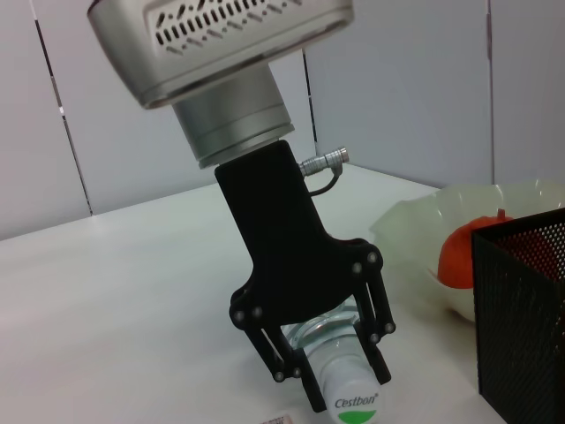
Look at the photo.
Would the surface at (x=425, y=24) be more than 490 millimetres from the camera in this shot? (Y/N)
Y.

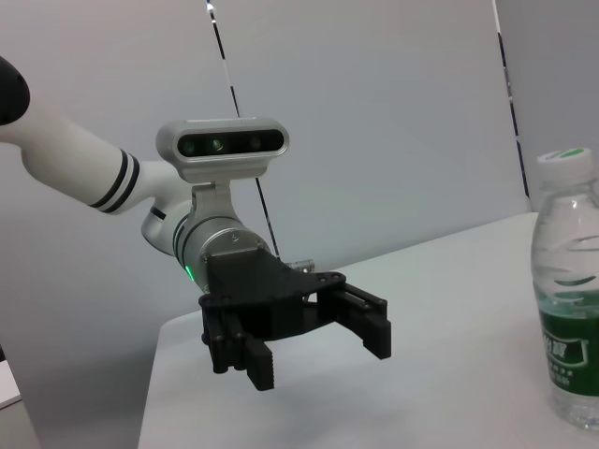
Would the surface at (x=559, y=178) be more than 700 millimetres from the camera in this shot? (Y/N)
N.

